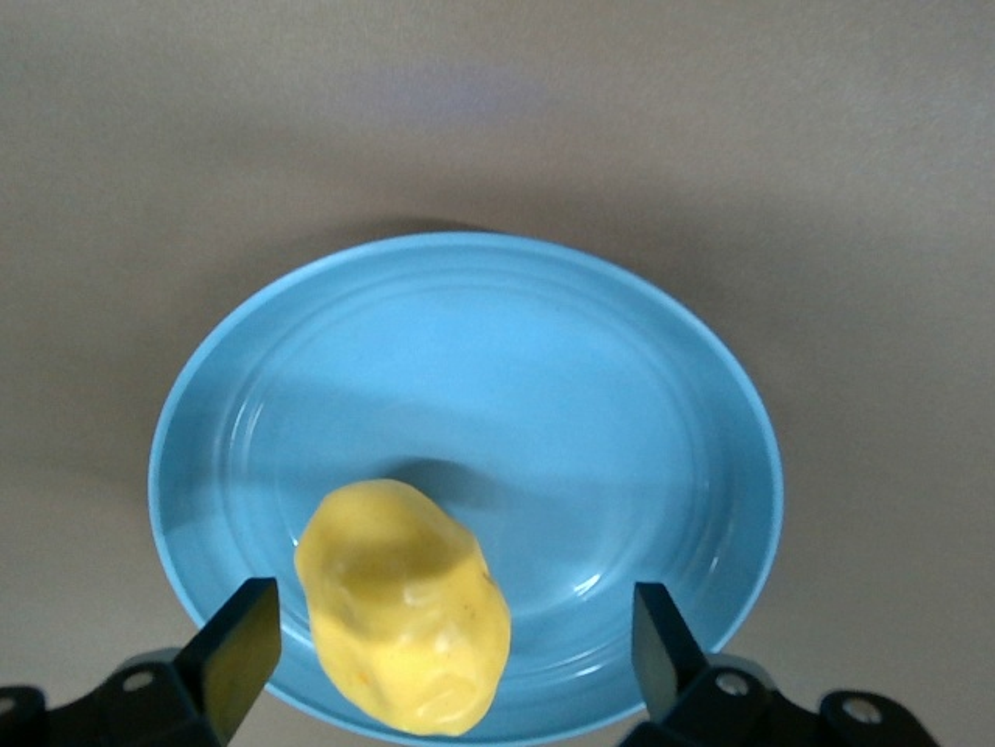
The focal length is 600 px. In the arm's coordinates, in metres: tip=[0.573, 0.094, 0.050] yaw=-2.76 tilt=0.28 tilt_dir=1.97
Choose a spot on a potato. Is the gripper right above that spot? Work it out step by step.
Potato: at (409, 621)
Where the gripper would land: (463, 569)
Offset right in the picture ~ -0.015 m
Offset up in the picture ~ -0.007 m
Picture right, in the arm's axes = (cos(yaw), sin(yaw)) = (cos(-2.76), sin(-2.76)) = (-0.928, -0.372)
Picture up, in the arm's axes = (-sin(yaw), cos(yaw)) = (0.372, -0.928)
Move = offset right * picture right + offset up * picture up = -0.015 * (-0.928, -0.372) + (-0.007) * (0.372, -0.928) = (0.011, 0.012) m
New position = tip + move = (0.573, 0.094) + (0.011, 0.012) = (0.584, 0.106) m
Length of the move = sqrt(0.011**2 + 0.012**2) = 0.016 m
Lined up (within 0.02 m)? 0.016 < 0.02, so yes
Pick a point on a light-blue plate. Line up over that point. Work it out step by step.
Light-blue plate: at (624, 406)
Where the gripper would land: (463, 569)
Offset right in the picture ~ 0.050 m
Offset up in the picture ~ 0.036 m
Picture right, in the arm's axes = (cos(yaw), sin(yaw)) = (cos(-2.76), sin(-2.76)) = (-0.928, -0.372)
Picture up, in the arm's axes = (-sin(yaw), cos(yaw)) = (0.372, -0.928)
Move = offset right * picture right + offset up * picture up = 0.050 * (-0.928, -0.372) + 0.036 * (0.372, -0.928) = (-0.033, -0.052) m
New position = tip + move = (0.573, 0.094) + (-0.033, -0.052) = (0.540, 0.042) m
Length of the move = sqrt((-0.033)**2 + (-0.052)**2) = 0.062 m
Lined up to begin with (within 0.02 m)? 0.062 >= 0.02, so no
